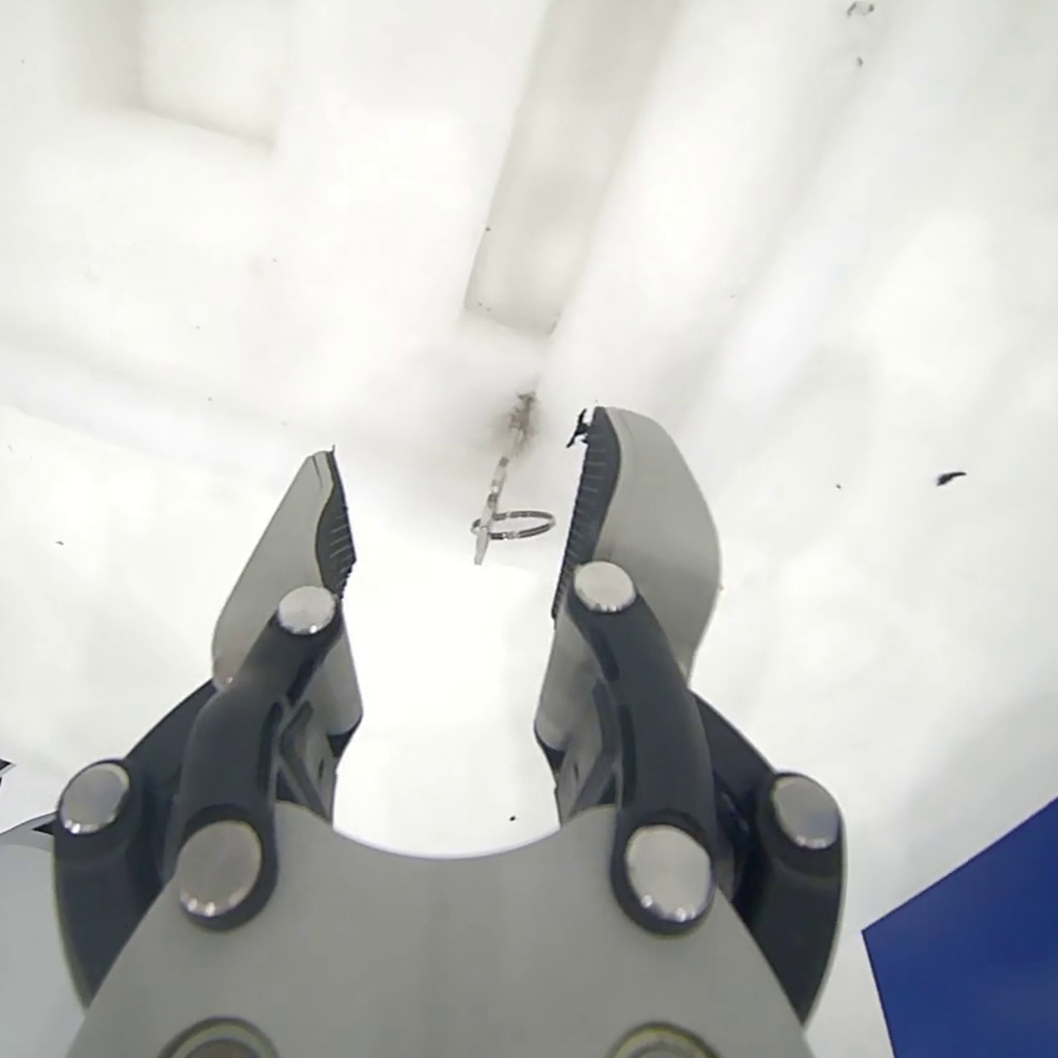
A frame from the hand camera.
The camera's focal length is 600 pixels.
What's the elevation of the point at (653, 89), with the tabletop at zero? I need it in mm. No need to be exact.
29
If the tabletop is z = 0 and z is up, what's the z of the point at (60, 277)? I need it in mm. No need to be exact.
30
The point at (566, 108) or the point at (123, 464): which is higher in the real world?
point at (566, 108)
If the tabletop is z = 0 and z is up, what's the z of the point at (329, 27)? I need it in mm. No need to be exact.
29
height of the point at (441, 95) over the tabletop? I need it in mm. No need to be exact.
29
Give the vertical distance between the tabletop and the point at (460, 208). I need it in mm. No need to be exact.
29
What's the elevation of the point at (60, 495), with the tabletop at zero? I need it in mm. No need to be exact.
0
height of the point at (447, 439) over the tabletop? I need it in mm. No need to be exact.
26
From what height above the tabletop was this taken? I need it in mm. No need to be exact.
167
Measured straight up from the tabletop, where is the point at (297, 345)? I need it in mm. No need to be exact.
28
